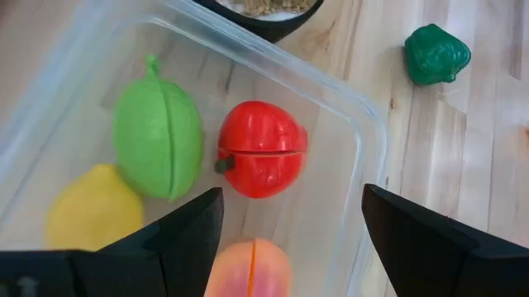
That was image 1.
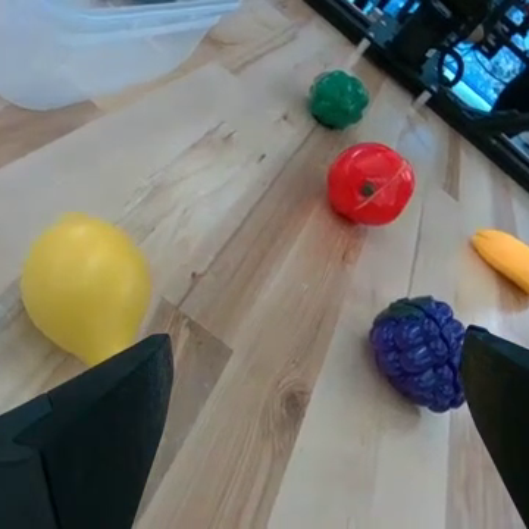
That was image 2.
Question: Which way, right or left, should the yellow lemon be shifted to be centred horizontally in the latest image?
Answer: Right

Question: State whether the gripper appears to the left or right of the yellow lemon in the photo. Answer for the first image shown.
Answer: Right

